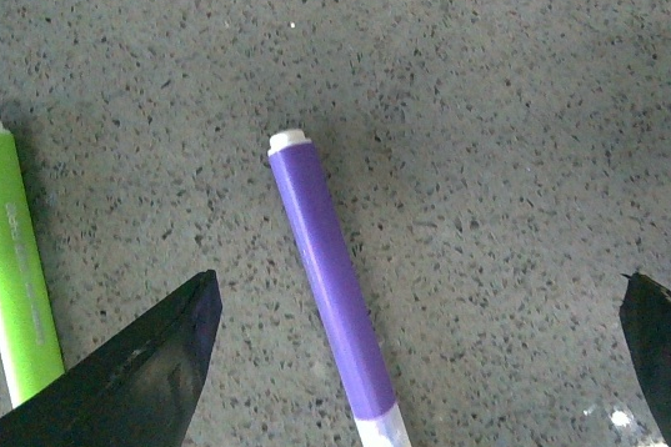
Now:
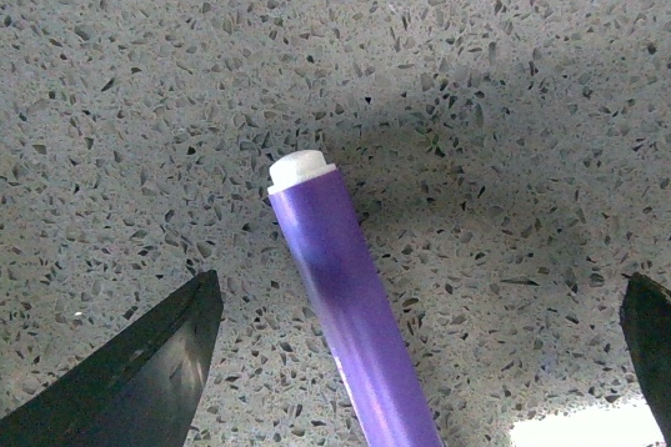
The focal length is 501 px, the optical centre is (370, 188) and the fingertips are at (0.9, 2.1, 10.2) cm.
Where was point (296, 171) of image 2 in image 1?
[287, 139]
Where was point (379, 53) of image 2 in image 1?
[341, 74]
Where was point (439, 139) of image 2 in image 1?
[377, 130]
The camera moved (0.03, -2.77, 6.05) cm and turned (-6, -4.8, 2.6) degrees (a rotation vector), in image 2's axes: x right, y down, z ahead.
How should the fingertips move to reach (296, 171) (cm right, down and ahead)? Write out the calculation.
Match in image 1: (287, 139)
Lens distortion: small
Without the rotation = (287, 139) rotated by (6, 4.8, -2.6) degrees = (325, 89)
Disparity in y = 89 - 171 = -82 px
Pixels from centre = 89 - 188 = -99 px
Depth = (focal length * move down - pixels from centre * move ahead) / disparity = (501 * (-2.77) - (-99) * 6.05) / (-82) = (-1387.77 - (-598.95)) / (-82) = -788.82 / (-82) = 9.6 cm
Right of the camera = (x - centre x) * depth / focal length = (296 - 370) * 9.6 / 501 = -1.4 cm
Down from the camera = (y - centre y) * depth / focal length = (171 - 188) * 9.6 / 501 = -0.3 cm
Offset = (right, down, depth) - fingertips = (-1.4, -0.3, 9.6) - (0.9, 2.1, 10.2) = (-2.3, -2.4, -0.6) cm
Is that point where the fingertips would close? no
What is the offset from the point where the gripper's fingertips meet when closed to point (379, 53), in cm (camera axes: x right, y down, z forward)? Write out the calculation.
Match in image 1: (341, 74)
Lens distortion: small
Without the rotation = (341, 74) rotated by (6, 4.8, -2.6) degrees = (376, 18)
Disparity in y = 18 - 53 = -35 px
Pixels from centre = 18 - 188 = -170 px
Depth = (focal length * move down - pixels from centre * move ahead) / disparity = (501 * (-2.77) - (-170) * 6.05) / (-35) = (-1387.77 - (-1028.5)) / (-35) = -359.27 / (-35) = 10.3 cm
Right of the camera = (x - centre x) * depth / focal length = (379 - 370) * 10.3 / 501 = 0.2 cm
Down from the camera = (y - centre y) * depth / focal length = (53 - 188) * 10.3 / 501 = -2.8 cm
Offset = (right, down, depth) - fingertips = (0.2, -2.8, 10.3) - (0.9, 2.1, 10.2) = (-0.7, -4.9, 0.1) cm
Is that point where the fingertips would close? no
